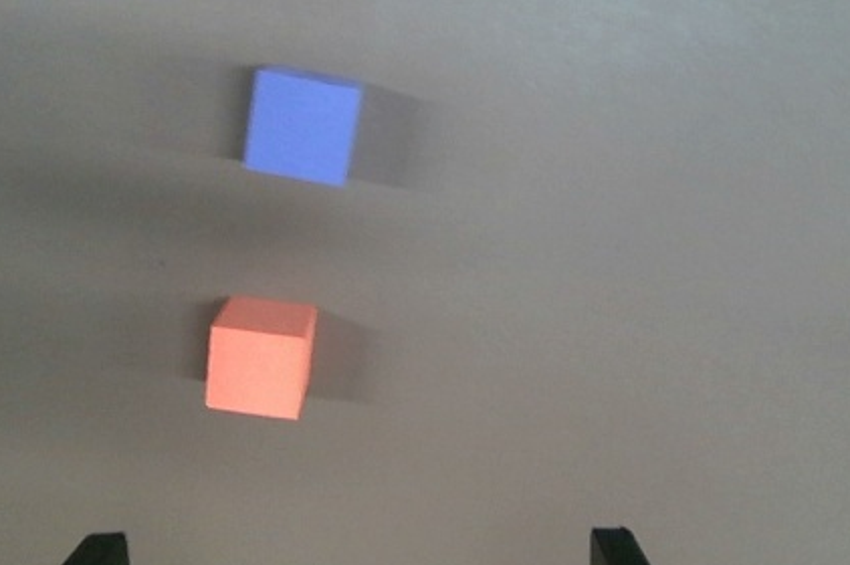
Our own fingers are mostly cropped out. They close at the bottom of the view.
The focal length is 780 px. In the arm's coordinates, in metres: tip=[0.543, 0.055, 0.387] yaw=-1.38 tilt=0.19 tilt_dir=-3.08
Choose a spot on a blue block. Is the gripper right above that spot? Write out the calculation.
Blue block: at (301, 126)
Spot straight below the gripper: (405, 176)
Offset right in the image ≈ -0.060 m
Offset up in the image ≈ 0.044 m
Image right, in the arm's axes = (cos(yaw), sin(yaw)) = (cos(-1.38), sin(-1.38)) = (0.190, -0.982)
Image up, in the arm's axes = (-sin(yaw), cos(yaw)) = (0.982, 0.190)
Move = offset right × image right + offset up × image up = -0.060 × (0.190, -0.982) + 0.044 × (0.982, 0.190) = (0.032, 0.067) m
New position = tip + move = (0.543, 0.055) + (0.032, 0.067) = (0.575, 0.122) m
Length of the move = √(0.032² + 0.067²) = 0.074 m
Lined up (within 0.02 m)? 0.074 ≥ 0.02, so no
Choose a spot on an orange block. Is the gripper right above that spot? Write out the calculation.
Orange block: at (261, 337)
Spot straight below the gripper: (405, 176)
Offset right in the image ≈ -0.094 m
Offset up in the image ≈ -0.095 m
Image right, in the arm's axes = (cos(yaw), sin(yaw)) = (cos(-1.38), sin(-1.38)) = (0.190, -0.982)
Image up, in the arm's axes = (-sin(yaw), cos(yaw)) = (0.982, 0.190)
Move = offset right × image right + offset up × image up = -0.094 × (0.190, -0.982) + (-0.095) × (0.982, 0.190) = (-0.111, 0.074) m
New position = tip + move = (0.543, 0.055) + (-0.111, 0.074) = (0.432, 0.129) m
Length of the move = √((-0.111)² + 0.074²) = 0.133 m
Lined up (within 0.02 m)? 0.133 ≥ 0.02, so no
